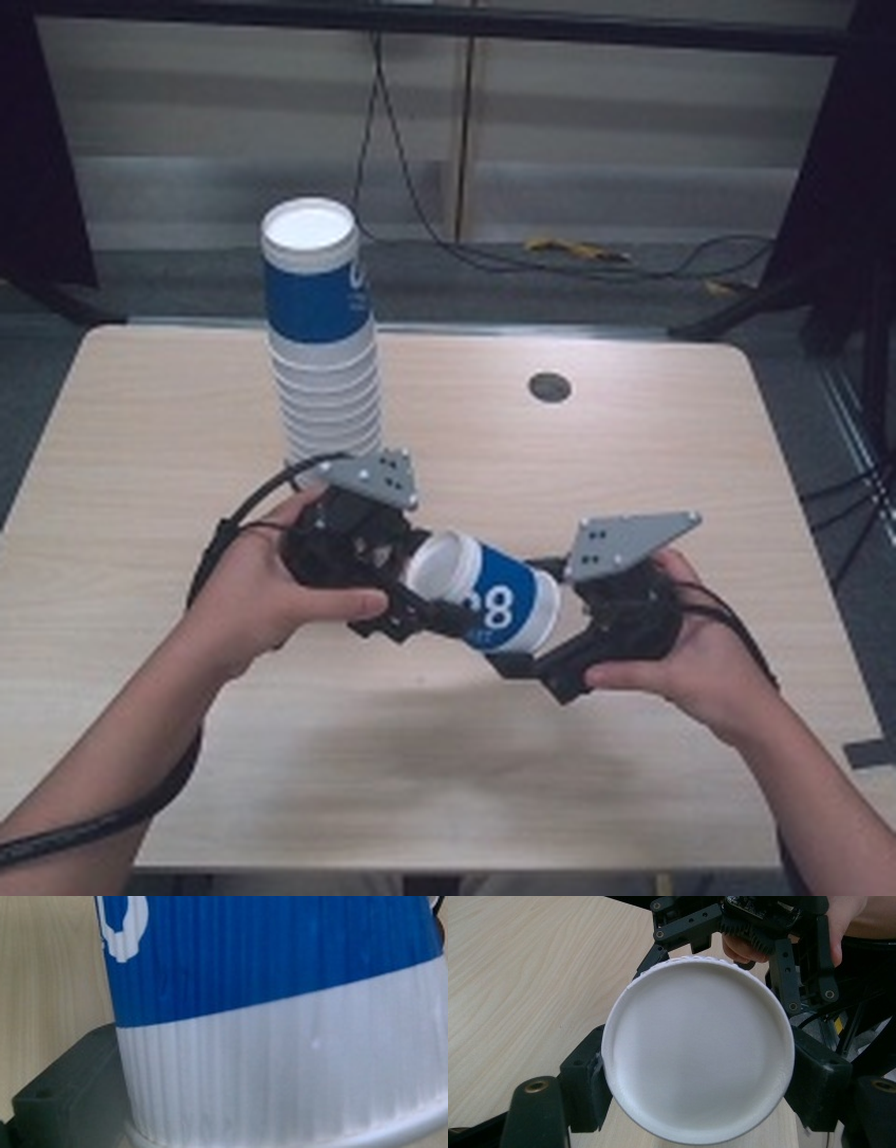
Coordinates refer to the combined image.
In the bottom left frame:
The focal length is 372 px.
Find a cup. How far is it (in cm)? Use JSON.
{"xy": [270, 981], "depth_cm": 5.3}
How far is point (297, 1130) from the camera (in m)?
0.06
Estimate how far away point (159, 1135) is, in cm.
7.4
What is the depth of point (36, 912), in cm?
31.4
